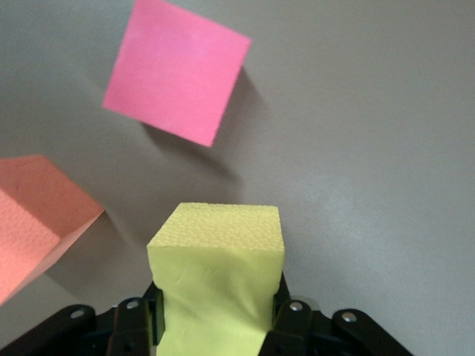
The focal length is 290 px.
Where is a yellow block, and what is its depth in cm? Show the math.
Location: (217, 254)
Opposite edges: (154, 279), (279, 279)
Size in the image = 279 - 154 = 125 px
Physical size ≈ 5.5 cm
Depth = focal length · physical size / size in the image = 290 · 5.5 / 125 = 12.8 cm
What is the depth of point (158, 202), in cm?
21.6
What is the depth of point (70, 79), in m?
0.197
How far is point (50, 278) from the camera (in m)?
0.221
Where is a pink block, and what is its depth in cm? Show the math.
Location: (179, 63)
Opposite edges: (153, 125), (196, 14)
Size in the image = √((196 - 153)² + (125 - 14)²) = 119 px
Physical size ≈ 5.9 cm
Depth = focal length · physical size / size in the image = 290 · 5.9 / 119 = 14.4 cm
